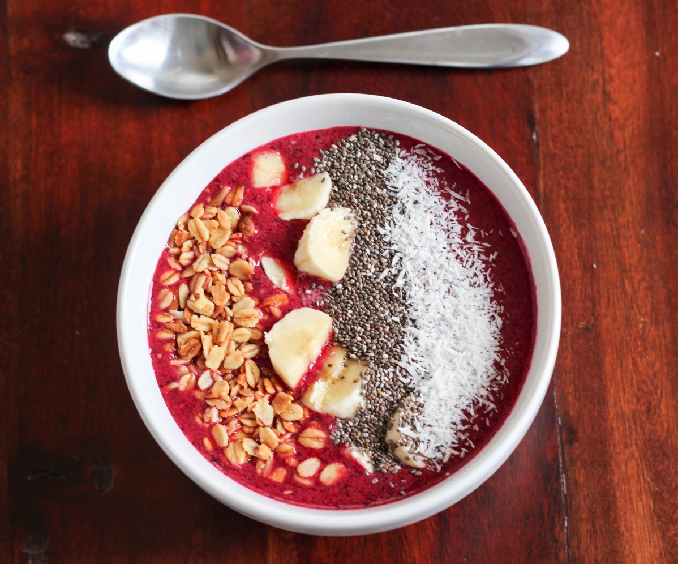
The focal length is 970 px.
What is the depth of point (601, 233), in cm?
34.9
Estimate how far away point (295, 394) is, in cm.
31.5
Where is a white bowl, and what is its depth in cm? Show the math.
Pixel: (192, 188)
Edges: (277, 525), (382, 97)
Size in pixels = √((382 - 277)² + (525 - 97)²) = 441 px
Real size ≈ 14.1 cm
Depth = focal length · real size / size in pixels = 970 · 14.1 / 441 = 31.0 cm
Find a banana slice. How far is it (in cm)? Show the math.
Pixel: (297, 342)
Edges: (279, 376), (316, 310)
Size in pixels = √((316 - 279)² + (376 - 310)²) = 76 px
Real size ≈ 2.5 cm
Depth = focal length · real size / size in pixels = 970 · 2.5 / 76 = 31.9 cm
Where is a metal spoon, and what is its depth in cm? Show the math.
Pixel: (237, 54)
Edges: (108, 58), (566, 44)
Size in pixels = √((566 - 108)² + (58 - 44)²) = 458 px
Real size ≈ 16.8 cm
Depth = focal length · real size / size in pixels = 970 · 16.8 / 458 = 35.6 cm
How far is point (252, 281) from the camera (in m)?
0.32
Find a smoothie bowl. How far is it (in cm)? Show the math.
Pixel: (341, 315)
Edges: (154, 437), (524, 189)
Size in pixels = √((524 - 154)² + (437 - 189)²) = 445 px
Real size ≈ 14.5 cm
Depth = focal length · real size / size in pixels = 970 · 14.5 / 445 = 31.6 cm
